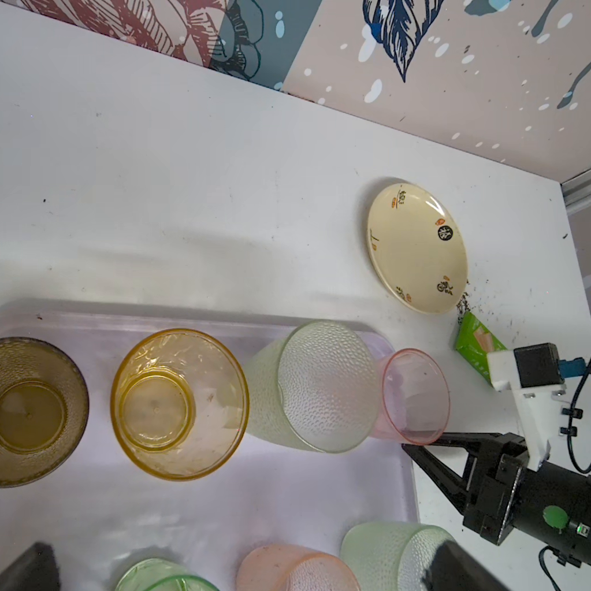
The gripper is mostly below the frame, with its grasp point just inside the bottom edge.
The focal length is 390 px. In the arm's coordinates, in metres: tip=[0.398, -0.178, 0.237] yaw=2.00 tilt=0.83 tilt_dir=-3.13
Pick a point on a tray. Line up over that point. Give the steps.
Tray: pixel (111, 516)
Spot straight below the gripper: (117, 490)
Gap right in the image ≈ -0.003 m
Gap up in the image ≈ -0.016 m
Image right, in the arm's axes = (cos(yaw), sin(yaw)) = (cos(2.00), sin(2.00)) = (-0.416, 0.909)
Image up, in the arm's axes = (-sin(yaw), cos(yaw)) = (-0.909, -0.416)
Move = gap right × image right + gap up × image up = -0.003 × (-0.416, 0.909) + (-0.016) × (-0.909, -0.416) = (0.016, 0.004) m
New position = tip + move = (0.398, -0.178) + (0.016, 0.004) = (0.414, -0.174) m
Length of the move = √(0.016² + 0.004²) = 0.016 m
Lined up before the move (within 0.02 m)? 0.016 < 0.02, so yes
